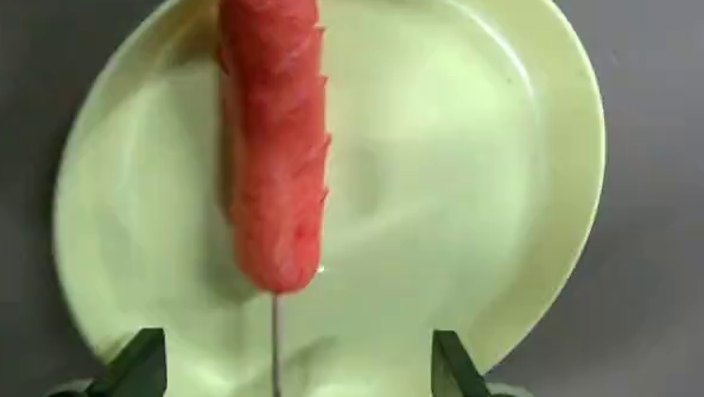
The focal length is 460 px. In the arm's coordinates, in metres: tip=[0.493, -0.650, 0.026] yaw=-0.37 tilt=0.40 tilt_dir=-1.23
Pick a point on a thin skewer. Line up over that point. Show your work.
Thin skewer: at (278, 372)
Going straight down, the gripper lands at: (290, 301)
Gap right in the picture ≈ -0.007 m
Gap up in the picture ≈ -0.029 m
Picture right, in the arm's axes = (cos(yaw), sin(yaw)) = (cos(-0.37), sin(-0.37)) = (0.932, -0.362)
Picture up, in the arm's axes = (-sin(yaw), cos(yaw)) = (0.362, 0.932)
Move = gap right · picture right + gap up · picture up = -0.007 · (0.932, -0.362) + (-0.029) · (0.362, 0.932) = (-0.017, -0.024) m
Target = tip + move = (0.493, -0.650) + (-0.017, -0.024) = (0.476, -0.674) m
Distance to move = √((-0.017)² + (-0.024)²) = 0.029 m
Lined up before the move (within 0.02 m)? 0.029 ≥ 0.02, so no
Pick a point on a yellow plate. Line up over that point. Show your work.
Yellow plate: at (443, 195)
Going straight down, the gripper lands at: (290, 301)
Gap right in the picture ≈ 0.060 m
Gap up in the picture ≈ 0.035 m
Picture right, in the arm's axes = (cos(yaw), sin(yaw)) = (cos(-0.37), sin(-0.37)) = (0.932, -0.362)
Picture up, in the arm's axes = (-sin(yaw), cos(yaw)) = (0.362, 0.932)
Move = gap right · picture right + gap up · picture up = 0.060 · (0.932, -0.362) + 0.035 · (0.362, 0.932) = (0.069, 0.011) m
Target = tip + move = (0.493, -0.650) + (0.069, 0.011) = (0.562, -0.639) m
Distance to move = √(0.069² + 0.011²) = 0.070 m
Lined up before the move (within 0.02 m)? 0.070 ≥ 0.02, so no
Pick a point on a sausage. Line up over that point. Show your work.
Sausage: at (273, 124)
Going straight down, the gripper lands at: (290, 301)
Gap right in the picture ≈ -0.005 m
Gap up in the picture ≈ 0.074 m
Picture right, in the arm's axes = (cos(yaw), sin(yaw)) = (cos(-0.37), sin(-0.37)) = (0.932, -0.362)
Picture up, in the arm's axes = (-sin(yaw), cos(yaw)) = (0.362, 0.932)
Move = gap right · picture right + gap up · picture up = -0.005 · (0.932, -0.362) + 0.074 · (0.362, 0.932) = (0.022, 0.071) m
Target = tip + move = (0.493, -0.650) + (0.022, 0.071) = (0.515, -0.579) m
Distance to move = √(0.022² + 0.071²) = 0.074 m
Lined up before the move (within 0.02 m)? 0.074 ≥ 0.02, so no
